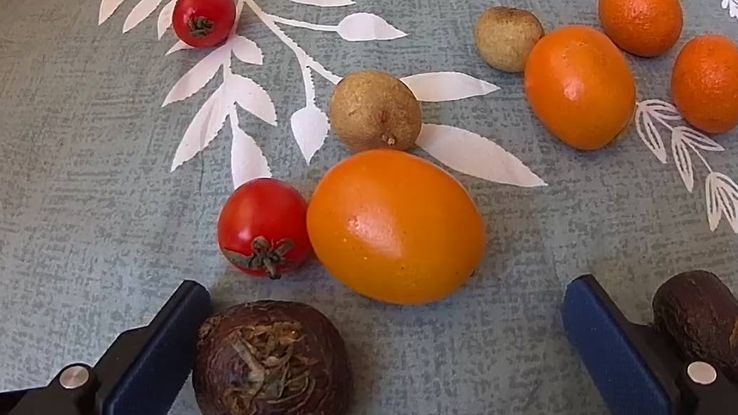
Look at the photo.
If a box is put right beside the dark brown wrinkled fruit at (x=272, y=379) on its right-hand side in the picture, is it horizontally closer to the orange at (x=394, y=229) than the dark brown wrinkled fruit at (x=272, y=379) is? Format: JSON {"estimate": "yes"}
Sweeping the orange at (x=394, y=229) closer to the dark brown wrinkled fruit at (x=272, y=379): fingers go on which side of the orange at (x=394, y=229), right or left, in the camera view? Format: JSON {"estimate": "right"}
